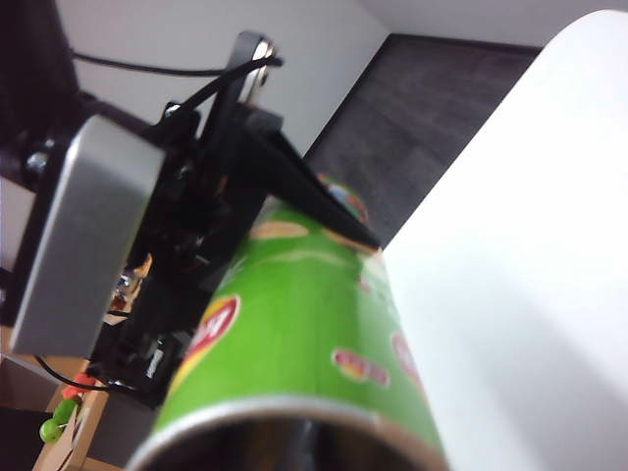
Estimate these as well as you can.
**Question:** Find the depth of the tub seen at (x=304, y=325). I need it in centimetres. A rough figure will do.
**Answer:** 11 cm

**Question:** For this image, is the desk seen at (x=531, y=245) less than 20 cm away from the camera? Yes or no?
**Answer:** no

**Question:** Can you tell me whether the point at (x=431, y=141) or the point at (x=108, y=33) is closer to the camera?
**Answer:** the point at (x=431, y=141)

**Question:** Would you say the point at (x=402, y=271) or the point at (x=552, y=435) is farther from the camera?
**Answer:** the point at (x=402, y=271)

**Question:** Where along the depth axis is the point at (x=552, y=30), counting from the camera? I need it in centimetres. A rough figure will do.
**Answer:** 149 cm

**Question:** what depth is the point at (x=343, y=22) at
I need it in centimetres. A rough figure will do.
**Answer:** 300 cm

**Question:** how far is the point at (x=553, y=268) from the desk seen at (x=531, y=245) in real life
I need it in centimetres. A rough figure will do.
**Answer:** 3 cm

